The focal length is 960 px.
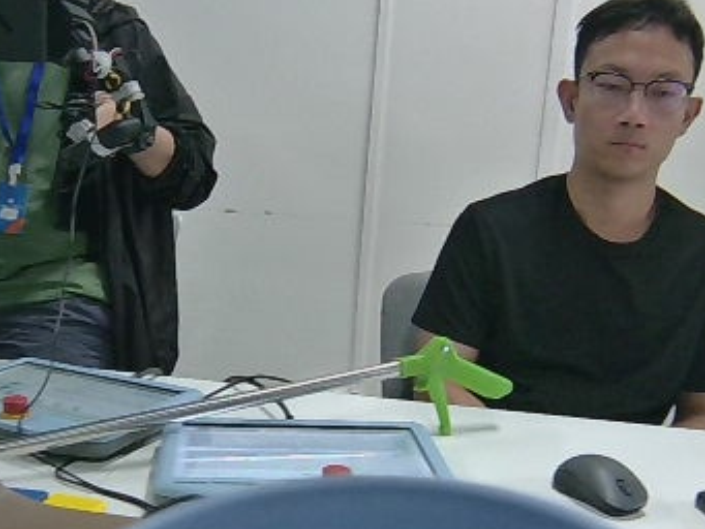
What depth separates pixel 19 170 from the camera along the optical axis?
158.2 cm

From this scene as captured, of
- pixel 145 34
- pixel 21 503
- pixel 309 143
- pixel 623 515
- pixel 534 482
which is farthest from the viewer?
pixel 309 143

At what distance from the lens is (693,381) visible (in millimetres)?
1461

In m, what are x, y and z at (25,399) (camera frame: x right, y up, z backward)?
(-0.363, -0.150, -1.029)

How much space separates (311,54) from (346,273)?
57.0 cm

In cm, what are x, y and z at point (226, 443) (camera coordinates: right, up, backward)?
(-13.5, -19.1, -100.6)

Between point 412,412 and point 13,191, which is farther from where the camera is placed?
point 13,191

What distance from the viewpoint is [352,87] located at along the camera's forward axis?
2.497 meters

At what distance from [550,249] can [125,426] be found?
75.2cm

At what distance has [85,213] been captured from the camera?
1636 mm

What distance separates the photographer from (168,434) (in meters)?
1.011

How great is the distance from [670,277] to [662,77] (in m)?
0.287

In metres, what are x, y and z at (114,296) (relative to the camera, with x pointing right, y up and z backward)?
(-0.414, -0.055, -1.638)

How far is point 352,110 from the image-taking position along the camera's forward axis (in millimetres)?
2502

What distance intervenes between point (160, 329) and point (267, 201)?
34.34 inches

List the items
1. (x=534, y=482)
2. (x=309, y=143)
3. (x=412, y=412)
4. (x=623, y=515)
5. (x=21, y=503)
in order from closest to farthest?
(x=21, y=503)
(x=623, y=515)
(x=534, y=482)
(x=412, y=412)
(x=309, y=143)

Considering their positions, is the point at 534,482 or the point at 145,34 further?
the point at 145,34

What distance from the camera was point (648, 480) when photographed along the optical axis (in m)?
1.077

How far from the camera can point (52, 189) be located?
1.597 meters

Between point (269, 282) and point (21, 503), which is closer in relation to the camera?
point (21, 503)

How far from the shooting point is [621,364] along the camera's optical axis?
57.07 inches

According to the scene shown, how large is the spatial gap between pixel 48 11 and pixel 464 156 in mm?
1434

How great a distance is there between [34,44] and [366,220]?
1387 millimetres
